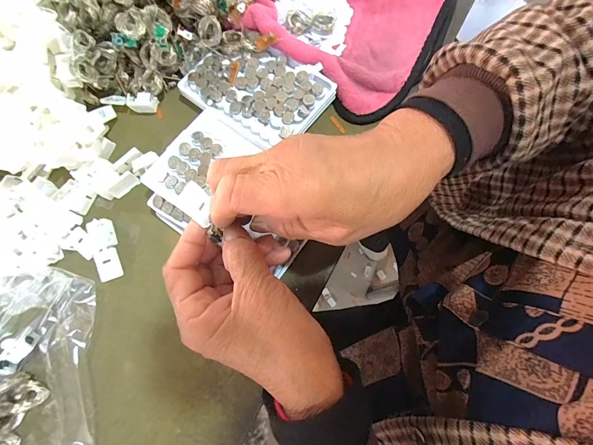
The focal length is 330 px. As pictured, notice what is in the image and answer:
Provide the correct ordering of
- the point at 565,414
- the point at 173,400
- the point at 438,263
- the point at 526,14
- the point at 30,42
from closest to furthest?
the point at 565,414 → the point at 526,14 → the point at 173,400 → the point at 30,42 → the point at 438,263

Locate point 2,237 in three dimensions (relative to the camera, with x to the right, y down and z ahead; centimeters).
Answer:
(-26.8, 1.3, 30.0)

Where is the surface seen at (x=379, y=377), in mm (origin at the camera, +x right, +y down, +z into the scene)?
(95, 178, 378)

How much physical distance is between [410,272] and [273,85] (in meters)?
0.278

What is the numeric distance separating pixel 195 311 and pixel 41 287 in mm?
187

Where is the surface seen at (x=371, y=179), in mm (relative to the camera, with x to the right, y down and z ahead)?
(43, -24, 186)

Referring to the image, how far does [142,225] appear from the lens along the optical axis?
0.311 meters

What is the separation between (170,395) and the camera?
0.266 metres

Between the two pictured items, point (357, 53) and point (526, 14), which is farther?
point (357, 53)

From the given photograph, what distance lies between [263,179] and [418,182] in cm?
9.2

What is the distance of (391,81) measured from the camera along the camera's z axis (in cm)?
31.9

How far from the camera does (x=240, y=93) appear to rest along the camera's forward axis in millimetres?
319

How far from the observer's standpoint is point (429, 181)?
19.8cm

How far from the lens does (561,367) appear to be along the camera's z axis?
0.194 metres

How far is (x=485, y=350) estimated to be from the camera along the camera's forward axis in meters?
0.229

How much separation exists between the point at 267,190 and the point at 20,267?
263 millimetres

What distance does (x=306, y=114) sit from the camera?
31.0 centimetres

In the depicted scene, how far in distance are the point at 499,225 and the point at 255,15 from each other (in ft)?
0.960

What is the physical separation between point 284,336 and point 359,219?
0.079 metres

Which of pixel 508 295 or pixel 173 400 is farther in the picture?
pixel 173 400

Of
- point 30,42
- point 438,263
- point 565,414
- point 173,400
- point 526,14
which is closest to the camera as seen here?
point 565,414

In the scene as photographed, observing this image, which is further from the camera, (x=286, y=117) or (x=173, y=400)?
(x=286, y=117)

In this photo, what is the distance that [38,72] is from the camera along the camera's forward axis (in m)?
0.299
